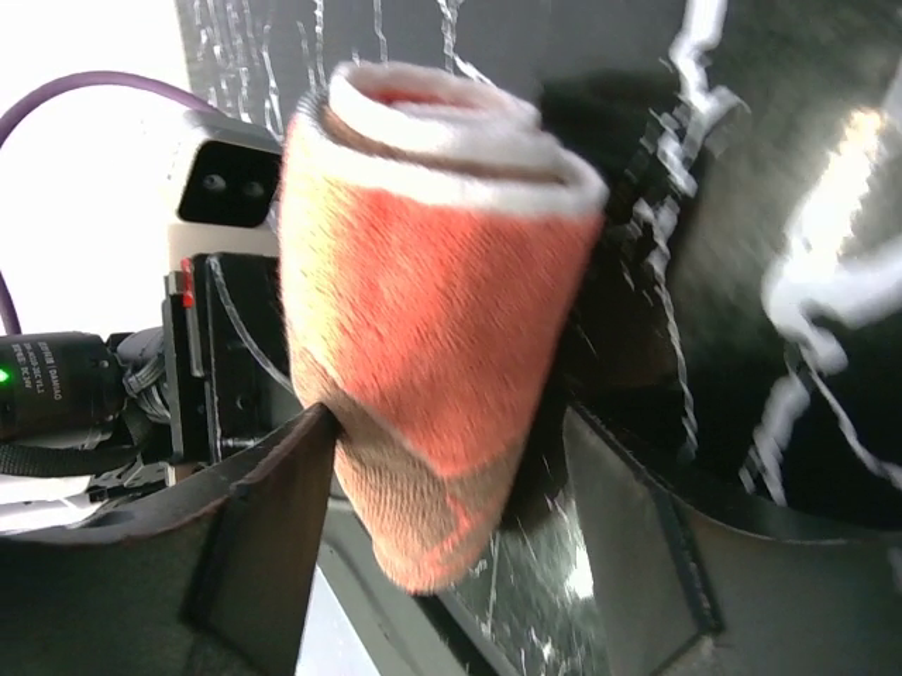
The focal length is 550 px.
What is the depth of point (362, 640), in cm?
39.6
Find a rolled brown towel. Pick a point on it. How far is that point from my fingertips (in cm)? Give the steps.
Where the fingertips would meet: pixel (450, 416), depth ≈ 14.9 cm
Rolled brown towel: pixel (439, 324), depth ≈ 11.8 cm
Forward = object depth − fingertip depth = 11.8 − 14.9 = -3.1 cm
Right of the fingertips ≈ -0.2 cm
Down from the fingertips ≈ -2.4 cm
Straight-line distance = √(forward² + right² + down²) = √((-3.1)² + (-0.2)² + (-2.4)²) = 3.9 cm
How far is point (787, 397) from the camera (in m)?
0.101
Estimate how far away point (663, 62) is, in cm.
10.6
